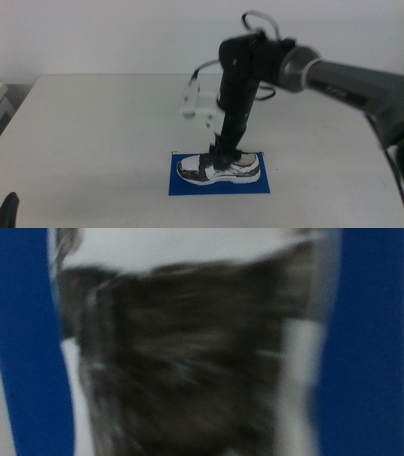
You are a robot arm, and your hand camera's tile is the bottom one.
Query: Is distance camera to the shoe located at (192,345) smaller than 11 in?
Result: Yes.
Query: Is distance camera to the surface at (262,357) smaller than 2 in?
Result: No.
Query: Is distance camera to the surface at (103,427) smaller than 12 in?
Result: Yes.
